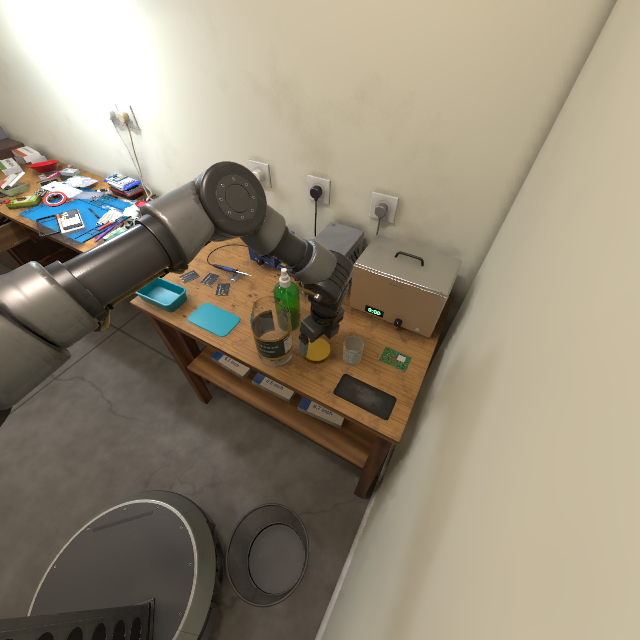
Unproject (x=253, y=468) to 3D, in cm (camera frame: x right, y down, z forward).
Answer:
(-30.1, 67.1, 138.3)

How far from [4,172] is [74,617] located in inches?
81.35

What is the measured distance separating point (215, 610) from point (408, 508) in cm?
98.5

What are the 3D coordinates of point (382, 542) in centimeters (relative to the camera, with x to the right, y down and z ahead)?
(11.3, 40.1, 55.1)

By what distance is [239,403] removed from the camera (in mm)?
1588

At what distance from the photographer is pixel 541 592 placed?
11.3cm

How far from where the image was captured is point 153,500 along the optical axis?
107.6 centimetres

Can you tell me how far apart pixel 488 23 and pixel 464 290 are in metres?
0.650

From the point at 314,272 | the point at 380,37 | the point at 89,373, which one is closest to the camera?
the point at 314,272

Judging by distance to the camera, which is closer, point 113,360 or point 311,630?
point 311,630

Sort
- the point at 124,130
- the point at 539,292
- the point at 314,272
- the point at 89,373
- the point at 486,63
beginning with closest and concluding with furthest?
the point at 539,292 < the point at 314,272 < the point at 486,63 < the point at 124,130 < the point at 89,373

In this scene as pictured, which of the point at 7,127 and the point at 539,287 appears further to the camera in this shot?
the point at 7,127

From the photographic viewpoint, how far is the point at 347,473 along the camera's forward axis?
54.00 inches

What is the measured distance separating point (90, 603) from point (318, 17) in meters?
1.692

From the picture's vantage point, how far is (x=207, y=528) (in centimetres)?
107.0

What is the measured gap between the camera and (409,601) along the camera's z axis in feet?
0.855

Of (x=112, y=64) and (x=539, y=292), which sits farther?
(x=112, y=64)

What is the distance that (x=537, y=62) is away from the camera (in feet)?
1.948

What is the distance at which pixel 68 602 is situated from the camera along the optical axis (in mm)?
901

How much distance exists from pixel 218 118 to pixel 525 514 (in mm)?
1258

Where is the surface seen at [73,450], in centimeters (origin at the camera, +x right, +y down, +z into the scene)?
(-115.1, 60.9, 142.9)

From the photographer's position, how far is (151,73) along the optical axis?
104.7cm

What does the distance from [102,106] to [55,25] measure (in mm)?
250
